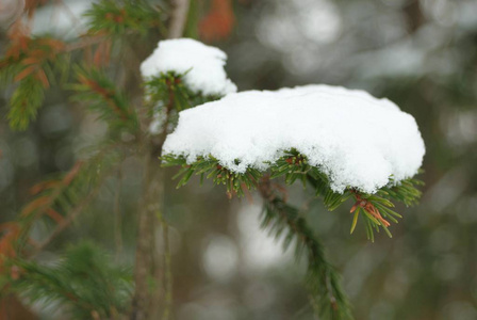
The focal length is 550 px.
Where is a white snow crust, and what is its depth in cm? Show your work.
Position in the image: (306, 128)
Edges: (178, 124), (423, 143)
Size in pixels = √((423 − 178)² + (143 − 124)²) = 246 px
Physical size ≈ 15.0 cm
Distance from the camera = focal length × physical size / size in pixels = 550 × 15.0 / 246 = 33.5 cm
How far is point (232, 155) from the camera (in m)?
0.311
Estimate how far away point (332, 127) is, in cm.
33.2
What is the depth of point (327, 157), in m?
0.317
